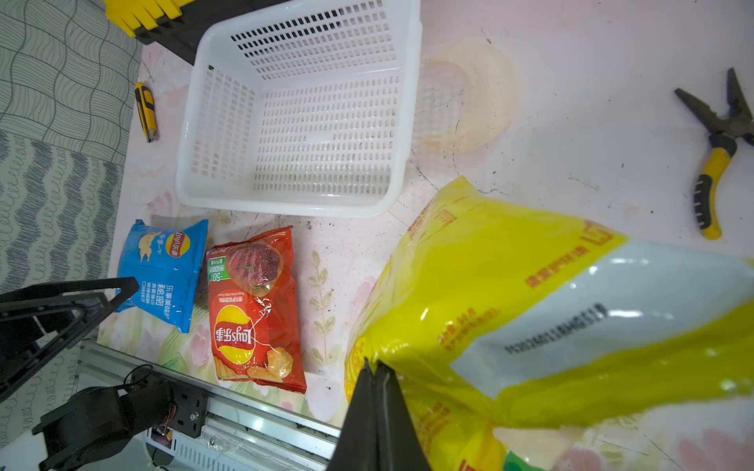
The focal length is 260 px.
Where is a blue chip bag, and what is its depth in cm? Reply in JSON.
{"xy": [163, 256], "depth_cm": 43.9}
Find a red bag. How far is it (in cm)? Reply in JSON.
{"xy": [252, 283], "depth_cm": 36.2}
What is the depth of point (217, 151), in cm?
43.4
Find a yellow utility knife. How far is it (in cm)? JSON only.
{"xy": [145, 100], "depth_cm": 59.6}
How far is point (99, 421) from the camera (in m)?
0.371
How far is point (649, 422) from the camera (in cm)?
25.7
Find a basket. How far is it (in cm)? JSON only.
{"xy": [302, 100], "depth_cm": 45.4}
